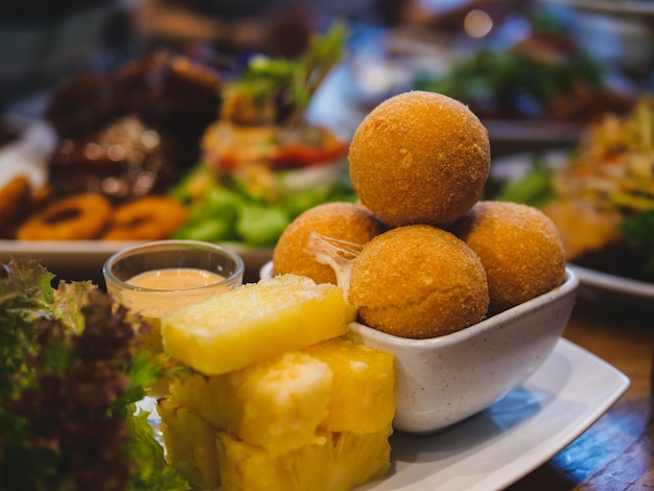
Q: How far away from the viewer does the fried ball at <420, 159> sit? Roughly is fine.
A: 39cm
Q: What's the depth to the onion ring at <68, 219>? Roughly is fine.
A: 67cm
Q: Estimate, in the real 3D scene, the distance from the onion ring at <68, 219> to the fried ball at <420, 159>. Roughly is fine.
A: 34cm
